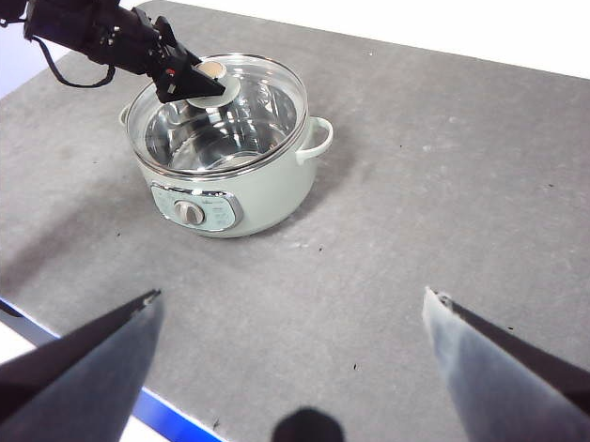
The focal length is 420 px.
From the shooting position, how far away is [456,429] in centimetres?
42.8

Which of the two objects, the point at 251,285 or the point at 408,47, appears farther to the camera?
the point at 408,47

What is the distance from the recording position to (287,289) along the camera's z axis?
0.542 meters

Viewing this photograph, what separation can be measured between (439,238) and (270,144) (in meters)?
0.278

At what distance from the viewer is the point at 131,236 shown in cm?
61.9

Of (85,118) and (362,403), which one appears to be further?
(85,118)

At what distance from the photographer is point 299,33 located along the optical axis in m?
0.910

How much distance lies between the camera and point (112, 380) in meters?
0.100

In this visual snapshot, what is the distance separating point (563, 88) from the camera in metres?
0.719

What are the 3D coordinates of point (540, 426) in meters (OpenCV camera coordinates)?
(0.048, 0.041, 0.083)

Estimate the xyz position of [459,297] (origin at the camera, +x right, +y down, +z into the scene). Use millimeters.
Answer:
(200, 94, 512)

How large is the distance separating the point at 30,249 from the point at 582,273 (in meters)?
0.740

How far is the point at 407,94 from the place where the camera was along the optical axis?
0.752 m

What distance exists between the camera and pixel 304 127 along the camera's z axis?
535 millimetres

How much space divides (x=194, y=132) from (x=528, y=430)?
607 mm

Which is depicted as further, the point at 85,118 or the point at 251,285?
the point at 85,118

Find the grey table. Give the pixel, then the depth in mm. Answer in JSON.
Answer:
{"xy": [444, 183], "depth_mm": 620}

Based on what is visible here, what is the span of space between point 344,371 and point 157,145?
1.249ft
